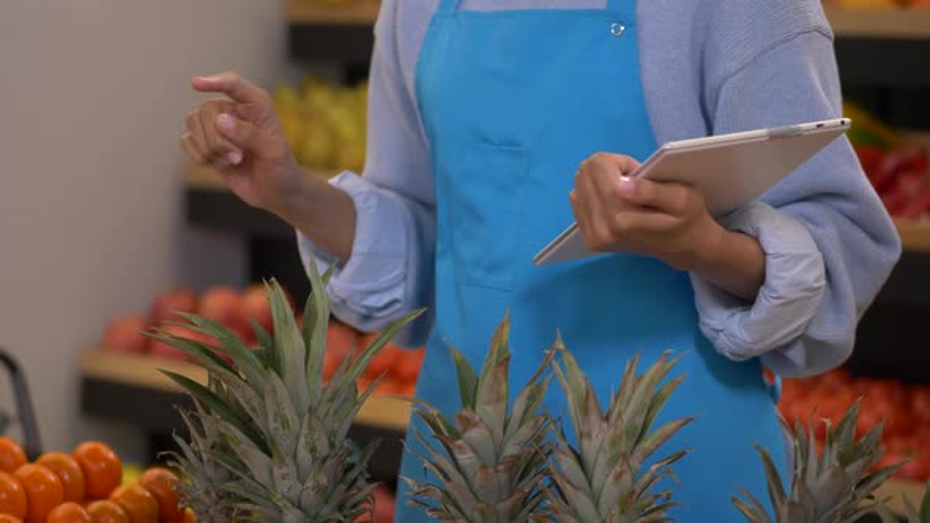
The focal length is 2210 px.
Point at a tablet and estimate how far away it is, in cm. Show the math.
Pixel: (719, 169)
Opposite edges: (533, 260), (848, 118)
Span in pixels = sqrt((848 - 533)^2 + (260 - 118)^2) = 346 px
Actual span: about 27.1 cm
Depth = focal length * actual span / span in pixels = 2210 * 27.1 / 346 = 173.1 cm
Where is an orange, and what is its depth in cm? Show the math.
Pixel: (98, 468)
Opposite edges: (89, 441), (107, 495)
Span in pixels = sqrt((107 - 89)^2 + (495 - 441)^2) = 57 px
Actual span: about 5.3 cm
Depth = focal length * actual span / span in pixels = 2210 * 5.3 / 57 = 205.5 cm
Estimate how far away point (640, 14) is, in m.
1.94
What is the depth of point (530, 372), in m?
2.01
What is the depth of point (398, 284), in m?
2.17
